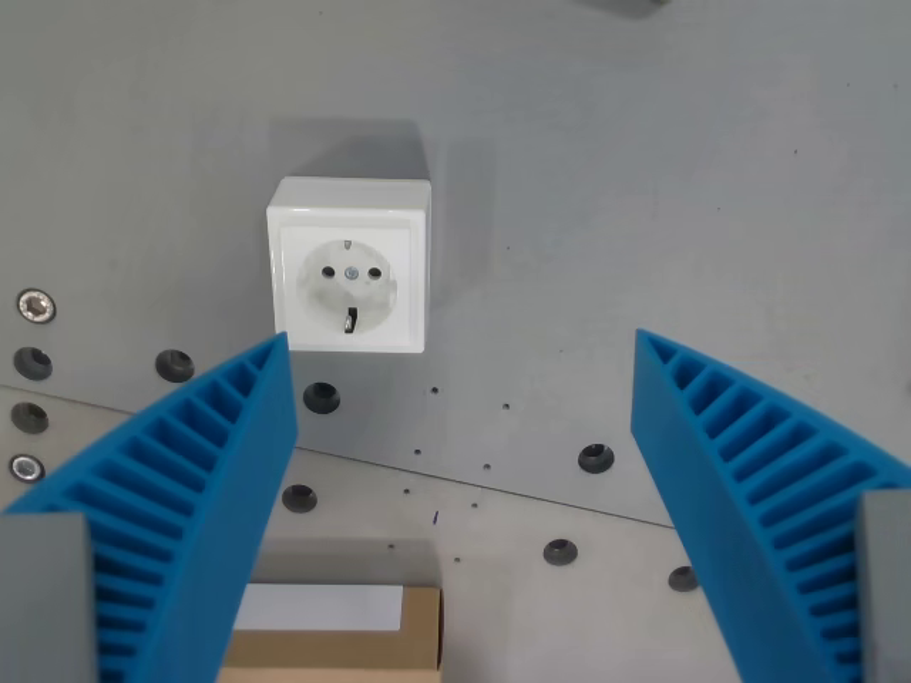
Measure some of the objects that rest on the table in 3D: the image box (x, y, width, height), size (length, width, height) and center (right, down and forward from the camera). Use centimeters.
white power socket: [266, 176, 165, 177], [6.1, 6.1, 4.7], [-4.2, -3.5, 36.0] cm

